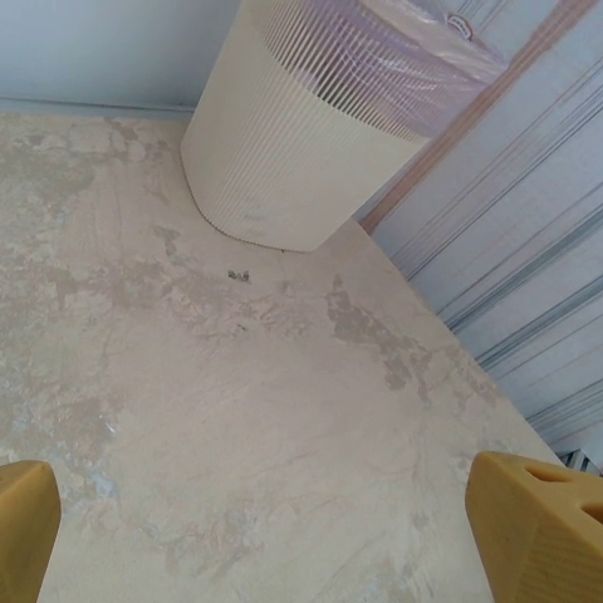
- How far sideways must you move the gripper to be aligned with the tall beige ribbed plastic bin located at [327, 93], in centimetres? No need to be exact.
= right: 6
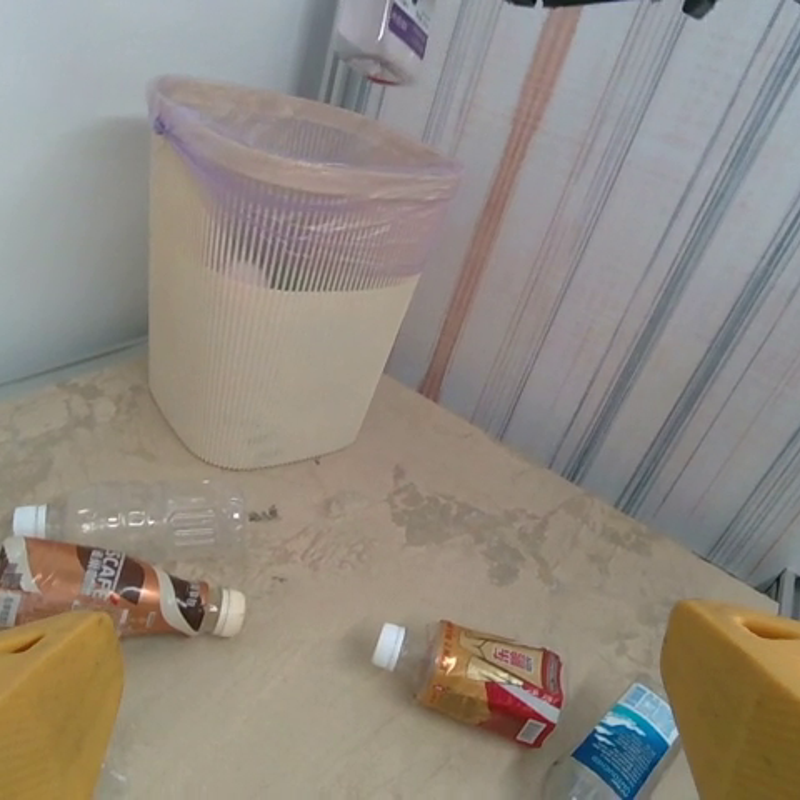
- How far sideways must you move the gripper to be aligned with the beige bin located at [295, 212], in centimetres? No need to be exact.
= left: 7
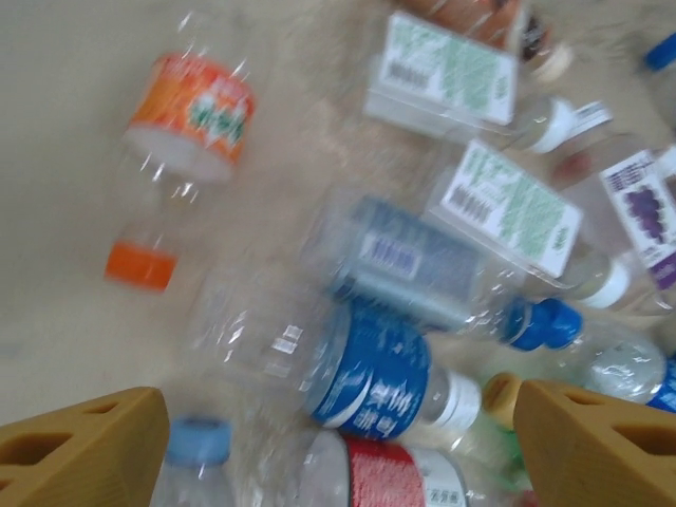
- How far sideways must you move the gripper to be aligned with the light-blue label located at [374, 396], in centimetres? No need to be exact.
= right: 2
